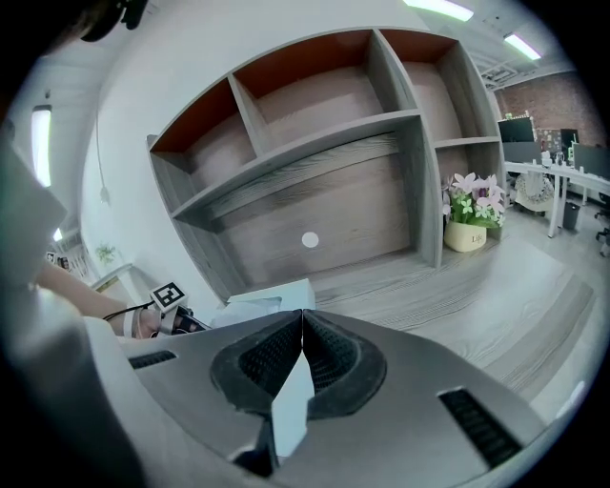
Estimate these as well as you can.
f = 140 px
Measure the point at [300, 302] to the point at [329, 253], straight line. Report lengths in millimeters. Reply in plain English. Answer: Looks like 197 millimetres.
between the point at [300, 302] and the point at [272, 200] which is further from camera
Reply in plain English. Answer: It would be the point at [272, 200].
is the spot at [254, 308] further away than 700 millimetres from cam
Yes or no? Answer: no
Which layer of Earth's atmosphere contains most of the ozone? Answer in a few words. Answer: The stratosphere
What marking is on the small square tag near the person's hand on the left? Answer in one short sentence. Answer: It has a black-and-white square pattern, like a fiducial marker.
Tell me: the point at [280, 206] or the point at [421, 142], which is nearer the camera? Reply in plain English. Answer: The point at [421, 142] is in front.
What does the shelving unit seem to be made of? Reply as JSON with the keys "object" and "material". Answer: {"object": "shelving unit", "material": "wood or wood-look board"}
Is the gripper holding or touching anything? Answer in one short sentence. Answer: Yes, a flat, pale bluish-white piece of something appears to be between its dark fingers.
